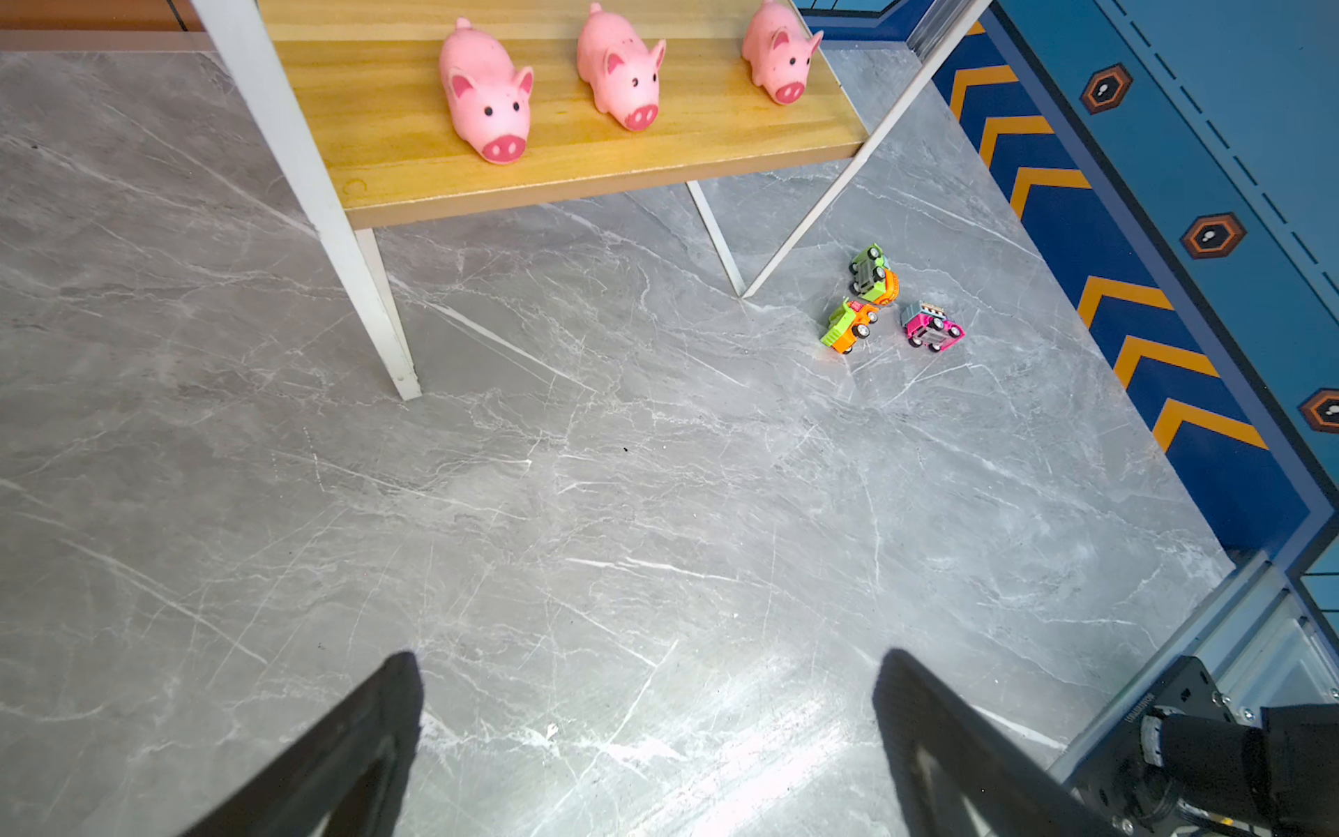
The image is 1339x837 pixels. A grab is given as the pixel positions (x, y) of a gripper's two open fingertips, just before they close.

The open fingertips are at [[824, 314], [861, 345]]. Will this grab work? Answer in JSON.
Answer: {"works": true}

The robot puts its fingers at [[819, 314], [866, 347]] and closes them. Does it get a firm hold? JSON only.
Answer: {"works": true}

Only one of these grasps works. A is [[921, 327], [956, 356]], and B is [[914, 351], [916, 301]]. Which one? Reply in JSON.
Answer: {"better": "B", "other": "finger_hits_object"}

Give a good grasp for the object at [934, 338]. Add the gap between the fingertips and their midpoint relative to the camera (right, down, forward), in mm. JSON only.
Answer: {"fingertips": [[895, 319], [953, 350]], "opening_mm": 70, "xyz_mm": [273, -70, 469]}

